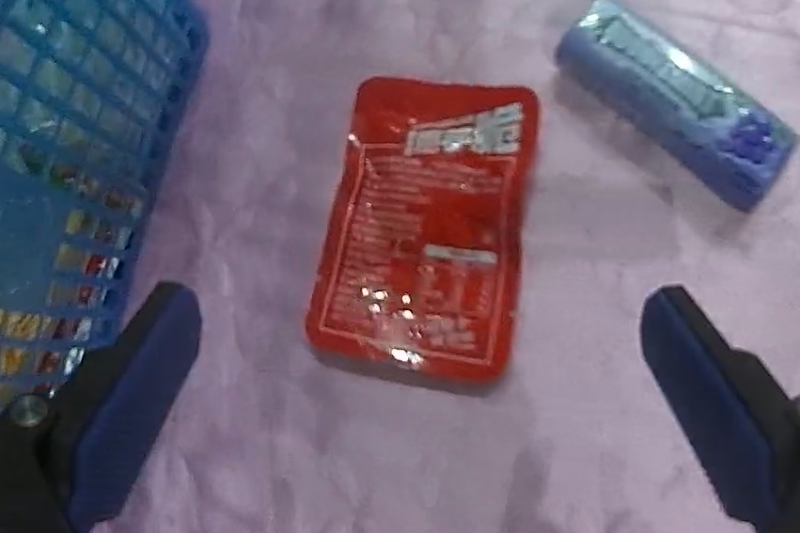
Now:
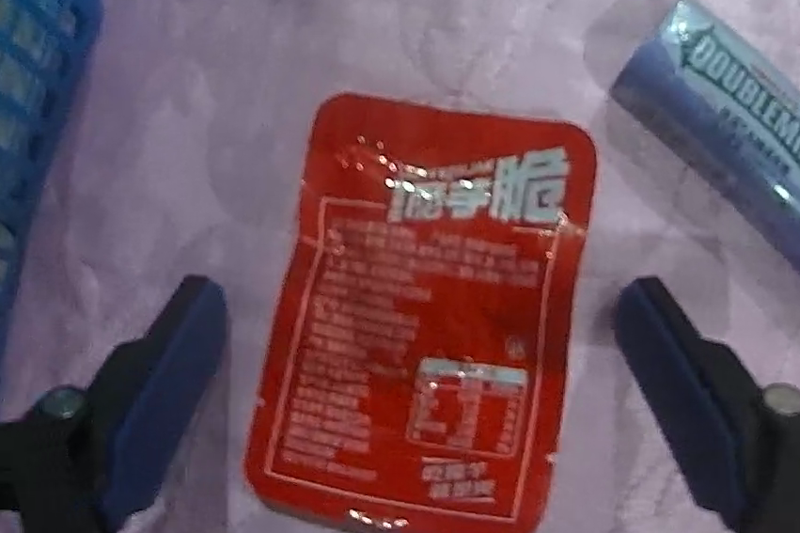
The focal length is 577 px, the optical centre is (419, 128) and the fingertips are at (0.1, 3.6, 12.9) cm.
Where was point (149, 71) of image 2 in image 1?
[245, 71]
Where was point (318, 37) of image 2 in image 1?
[358, 42]
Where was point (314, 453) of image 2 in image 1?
[353, 313]
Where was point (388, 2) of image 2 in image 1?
[406, 16]
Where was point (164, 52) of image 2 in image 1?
[255, 57]
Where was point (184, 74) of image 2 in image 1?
[269, 71]
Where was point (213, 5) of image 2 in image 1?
[287, 25]
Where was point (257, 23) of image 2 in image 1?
[317, 35]
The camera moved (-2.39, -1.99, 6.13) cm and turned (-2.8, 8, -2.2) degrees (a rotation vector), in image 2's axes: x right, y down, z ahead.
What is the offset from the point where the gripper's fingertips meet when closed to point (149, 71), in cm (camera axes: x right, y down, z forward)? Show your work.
Match in image 1: (245, 71)
Lens distortion: significant, but it mostly cancels in the depth
Corrected for the turn = (245, 71) rotated by (2.8, -8, 2.2) degrees = (154, 30)
Shift in y = 30 - 71 = -41 px
Pixels from centre = 30 - 128 = -98 px
Depth = (focal length · move down - pixels from centre · move ahead) / shift = (577 · (-1.99) - (-98) · 6.13) / (-41) = (-1148.23 - (-600.74)) / (-41) = -547.49 / (-41) = 13.4 cm
Right of the camera ≈ -6.9 cm
Down from the camera ≈ -1.4 cm
Offset = (right, down, depth) - fingertips = (-6.9, -1.4, 13.4) - (0.1, 3.6, 12.9) = (-7.0, -5.0, 0.5) cm
If I closed now, would that point be between the fingertips? no
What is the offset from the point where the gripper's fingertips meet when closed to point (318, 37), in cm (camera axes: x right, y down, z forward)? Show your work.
Match in image 1: (358, 42)
Lens distortion: small
Corrected for the turn = (358, 42) rotated by (2.8, -8, 2.2) degrees = (278, 6)
Shift in x = 278 - 318 = -40 px
Pixels from centre = 278 - 419 = -141 px
Depth = (focal length · move right - pixels from centre · move ahead) / shift = (577 · (-2.39) - (-141) · 6.13) / (-40) = (-1379.03 - (-864.33)) / (-40) = -514.7 / (-40) = 12.9 cm
Right of the camera = (x - centre x) · depth / focal length = (318 - 419) · 12.9 / 577 = -2.3 cm
Down from the camera = (y - centre y) · depth / focal length = (37 - 128) · 12.9 / 577 = -2.0 cm
Offset = (right, down, depth) - fingertips = (-2.3, -2.0, 12.9) - (0.1, 3.6, 12.9) = (-2.4, -5.6, 0.0) cm
If I closed now, would that point be between the fingertips? no
